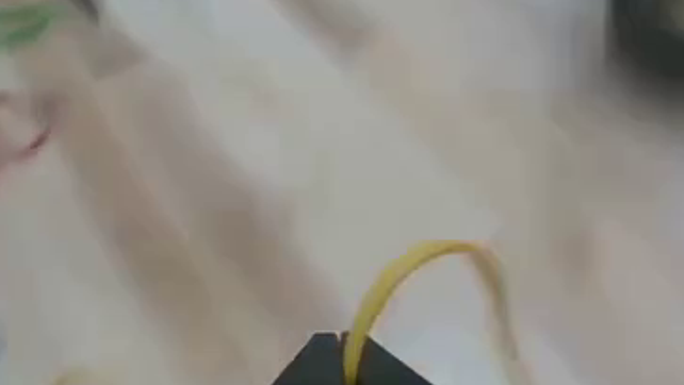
I want to know how far point (635, 363) is from the camera.
A) 0.135 meters B) 0.282 meters
B)

Can you tell if point (547, 17) is closer to the camera than point (539, 372)?
A) No B) Yes
A)

Is point (245, 168) at a shallower depth than point (215, 304)?
A) No B) Yes
A)

